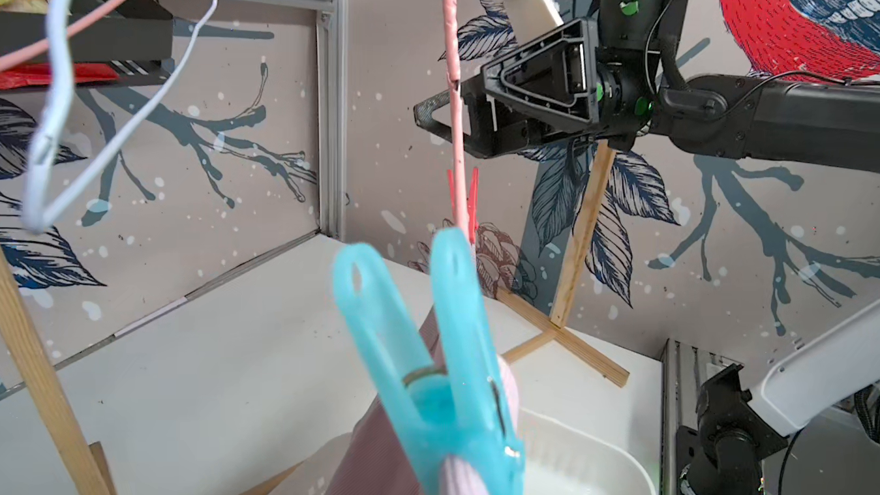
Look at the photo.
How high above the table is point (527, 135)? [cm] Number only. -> 34.6
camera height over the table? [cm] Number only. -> 41.7
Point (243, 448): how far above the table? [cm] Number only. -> 0.0
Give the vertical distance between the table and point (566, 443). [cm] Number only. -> 3.7
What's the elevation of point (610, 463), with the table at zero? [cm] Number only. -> 4.0
